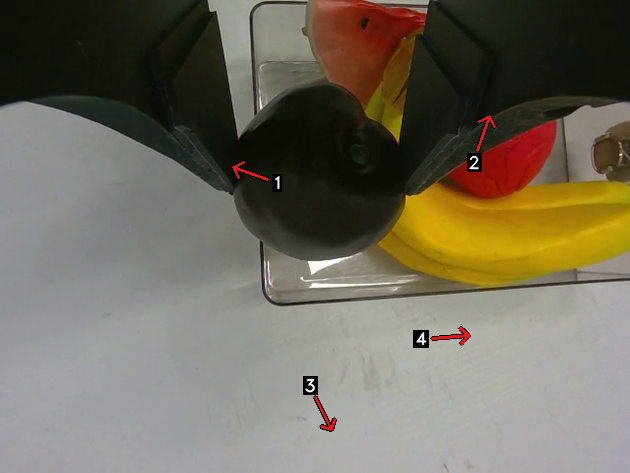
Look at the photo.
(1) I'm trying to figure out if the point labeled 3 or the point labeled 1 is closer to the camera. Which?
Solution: point labeled 1
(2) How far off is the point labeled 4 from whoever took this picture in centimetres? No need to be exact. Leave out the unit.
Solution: 26
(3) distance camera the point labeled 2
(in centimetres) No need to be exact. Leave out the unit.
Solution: 7
